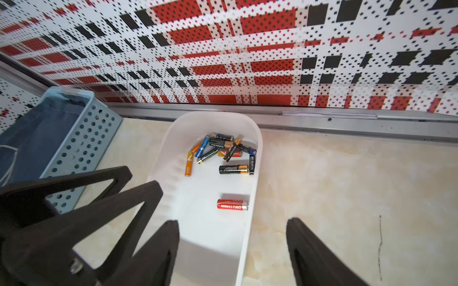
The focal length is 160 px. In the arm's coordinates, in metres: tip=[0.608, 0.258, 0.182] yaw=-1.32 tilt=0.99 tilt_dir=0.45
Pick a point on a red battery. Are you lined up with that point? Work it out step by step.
Red battery: at (236, 205)
Going straight down, the gripper lands at: (263, 233)
Error right in the image ≈ -0.036 m
Error up in the image ≈ 0.036 m
Image right, in the arm's axes = (cos(yaw), sin(yaw)) = (cos(-1.32), sin(-1.32)) = (0.248, -0.969)
Image up, in the arm's axes = (-sin(yaw), cos(yaw)) = (0.969, 0.248)
Move = error right * image right + error up * image up = -0.036 * (0.248, -0.969) + 0.036 * (0.969, 0.248) = (0.026, 0.044) m
Goal = tip + move = (0.608, 0.258) + (0.026, 0.044) = (0.634, 0.302) m
Distance to move = sqrt(0.026^2 + 0.044^2) = 0.051 m
Lined up (within 0.02 m)? 0.051 >= 0.02, so no
